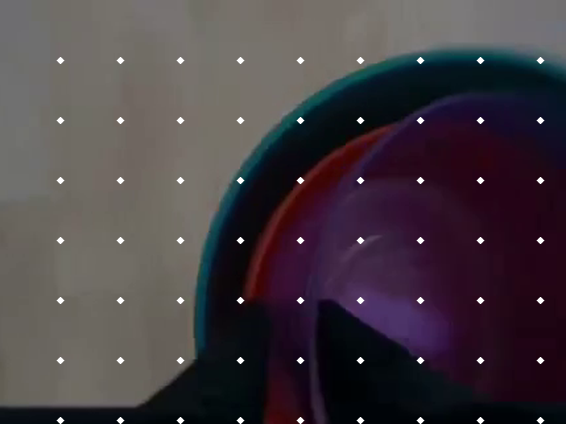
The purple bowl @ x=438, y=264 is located 79 millimeters from the end effector's fingertips.
